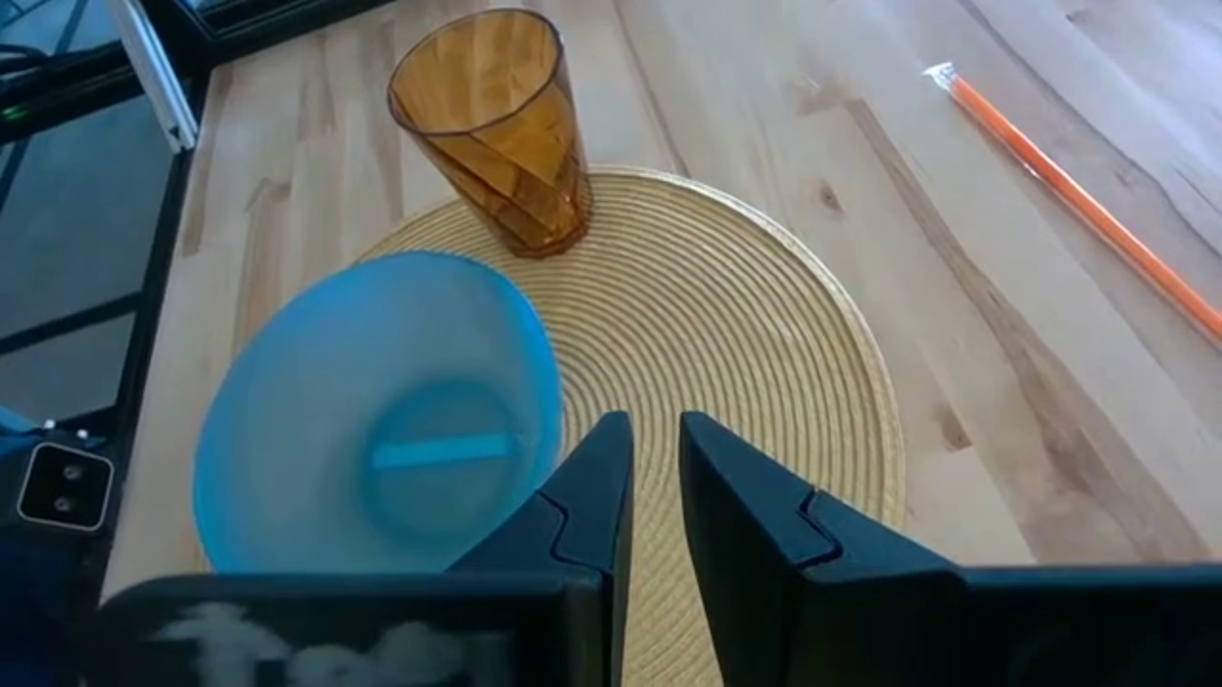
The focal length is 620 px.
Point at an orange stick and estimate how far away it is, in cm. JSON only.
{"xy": [1194, 306], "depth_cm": 27.7}
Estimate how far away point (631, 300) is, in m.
0.346
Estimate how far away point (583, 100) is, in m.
0.440
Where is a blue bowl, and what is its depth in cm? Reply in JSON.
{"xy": [379, 437], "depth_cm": 33.6}
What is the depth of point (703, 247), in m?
0.352
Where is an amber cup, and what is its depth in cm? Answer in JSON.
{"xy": [482, 96], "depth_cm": 34.0}
